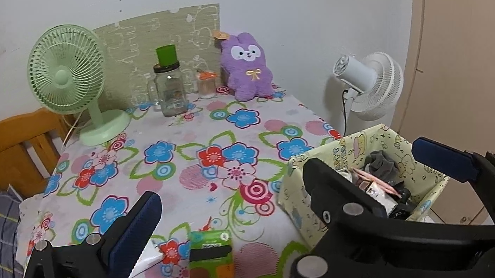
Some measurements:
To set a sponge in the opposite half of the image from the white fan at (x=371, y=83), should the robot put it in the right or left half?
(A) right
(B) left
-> (B) left
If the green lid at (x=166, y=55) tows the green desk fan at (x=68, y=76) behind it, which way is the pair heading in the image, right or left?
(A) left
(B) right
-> (B) right
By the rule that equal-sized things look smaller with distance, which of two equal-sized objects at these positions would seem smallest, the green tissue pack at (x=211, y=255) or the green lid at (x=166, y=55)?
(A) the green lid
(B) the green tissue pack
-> (A) the green lid
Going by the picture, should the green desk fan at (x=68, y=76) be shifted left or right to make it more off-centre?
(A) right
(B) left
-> (B) left
